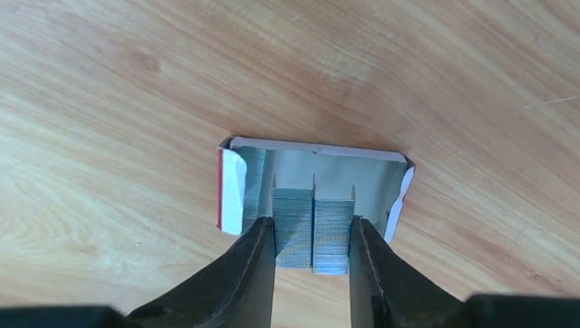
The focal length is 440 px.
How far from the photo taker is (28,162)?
165 mm

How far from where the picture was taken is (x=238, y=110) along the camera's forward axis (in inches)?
6.22

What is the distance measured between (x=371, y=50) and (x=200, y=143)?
70 millimetres

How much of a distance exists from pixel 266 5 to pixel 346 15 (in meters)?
0.03

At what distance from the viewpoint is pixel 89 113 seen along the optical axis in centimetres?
15.6

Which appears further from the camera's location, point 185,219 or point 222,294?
point 185,219

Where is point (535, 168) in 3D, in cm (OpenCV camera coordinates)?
(10.5, 0.2, 18.0)

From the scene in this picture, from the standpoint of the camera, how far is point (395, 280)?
0.286 feet

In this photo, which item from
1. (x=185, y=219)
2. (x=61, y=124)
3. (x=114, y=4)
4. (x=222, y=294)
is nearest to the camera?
(x=222, y=294)

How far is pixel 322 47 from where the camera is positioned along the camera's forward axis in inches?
5.81

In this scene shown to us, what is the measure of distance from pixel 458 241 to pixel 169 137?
0.449 ft

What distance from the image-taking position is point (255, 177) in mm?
162

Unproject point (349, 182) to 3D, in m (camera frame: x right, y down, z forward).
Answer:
(0.024, 0.007, 0.169)

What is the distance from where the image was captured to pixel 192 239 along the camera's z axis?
0.19 meters

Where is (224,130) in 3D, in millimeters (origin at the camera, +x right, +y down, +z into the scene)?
(-24, -12, 162)

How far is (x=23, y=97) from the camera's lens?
15.1cm

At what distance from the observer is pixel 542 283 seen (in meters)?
0.22

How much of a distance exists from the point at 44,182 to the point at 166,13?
8.3 centimetres

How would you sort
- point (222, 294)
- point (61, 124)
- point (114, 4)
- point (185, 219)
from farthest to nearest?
point (185, 219), point (61, 124), point (114, 4), point (222, 294)

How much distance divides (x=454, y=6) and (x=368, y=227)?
79 millimetres

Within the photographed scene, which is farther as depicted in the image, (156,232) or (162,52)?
(156,232)

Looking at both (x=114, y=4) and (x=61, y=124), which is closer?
(x=114, y=4)

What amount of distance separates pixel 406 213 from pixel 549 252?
0.269ft
